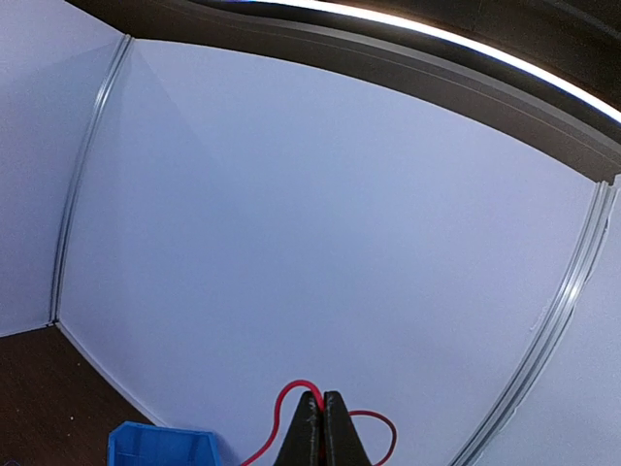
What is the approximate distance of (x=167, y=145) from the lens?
0.692 m

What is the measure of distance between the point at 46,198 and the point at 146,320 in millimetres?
473

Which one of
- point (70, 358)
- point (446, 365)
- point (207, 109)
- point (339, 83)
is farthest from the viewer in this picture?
point (70, 358)

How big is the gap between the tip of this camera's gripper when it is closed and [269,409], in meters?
0.639

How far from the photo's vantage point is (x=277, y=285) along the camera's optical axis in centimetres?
61.8

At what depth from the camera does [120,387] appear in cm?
75.5

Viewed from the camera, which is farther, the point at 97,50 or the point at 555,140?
the point at 555,140

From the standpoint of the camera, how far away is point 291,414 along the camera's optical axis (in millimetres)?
623

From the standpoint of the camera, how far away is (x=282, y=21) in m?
2.343

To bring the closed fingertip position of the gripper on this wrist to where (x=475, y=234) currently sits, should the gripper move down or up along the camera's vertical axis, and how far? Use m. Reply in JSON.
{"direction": "up", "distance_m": 0.049}

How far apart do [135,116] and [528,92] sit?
2.430 metres

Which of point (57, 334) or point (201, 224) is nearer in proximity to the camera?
point (201, 224)

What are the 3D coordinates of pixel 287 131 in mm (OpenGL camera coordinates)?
(-52, 188, -603)

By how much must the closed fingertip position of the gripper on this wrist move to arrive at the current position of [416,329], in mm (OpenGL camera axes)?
(176, -118, -450)

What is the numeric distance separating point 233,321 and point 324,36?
7.745 feet

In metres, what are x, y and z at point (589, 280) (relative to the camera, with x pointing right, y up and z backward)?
(0.463, -0.083, -0.417)

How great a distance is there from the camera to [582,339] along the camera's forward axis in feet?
1.337

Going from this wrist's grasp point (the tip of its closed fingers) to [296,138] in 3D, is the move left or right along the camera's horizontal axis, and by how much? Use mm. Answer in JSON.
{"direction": "left", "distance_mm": 37}

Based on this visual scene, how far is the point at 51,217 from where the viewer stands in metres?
0.766

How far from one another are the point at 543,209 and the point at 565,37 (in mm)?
1945

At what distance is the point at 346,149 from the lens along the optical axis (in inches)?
22.44

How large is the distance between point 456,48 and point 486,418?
2.203 metres

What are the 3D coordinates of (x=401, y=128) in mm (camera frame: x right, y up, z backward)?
(149, 177, -540)

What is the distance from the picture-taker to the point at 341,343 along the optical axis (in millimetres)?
583

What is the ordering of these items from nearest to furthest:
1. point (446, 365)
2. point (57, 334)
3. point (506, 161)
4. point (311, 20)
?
point (506, 161)
point (446, 365)
point (57, 334)
point (311, 20)

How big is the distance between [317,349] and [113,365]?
0.644 meters
